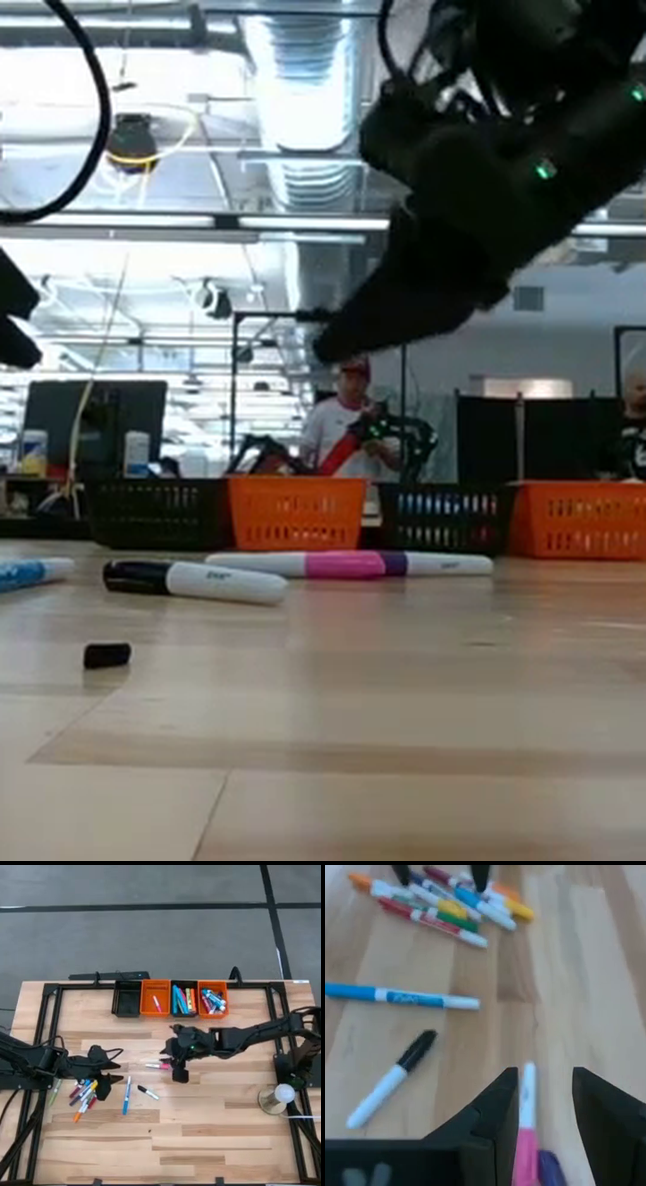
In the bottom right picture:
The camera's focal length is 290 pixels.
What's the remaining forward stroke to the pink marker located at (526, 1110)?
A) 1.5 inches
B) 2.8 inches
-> B)
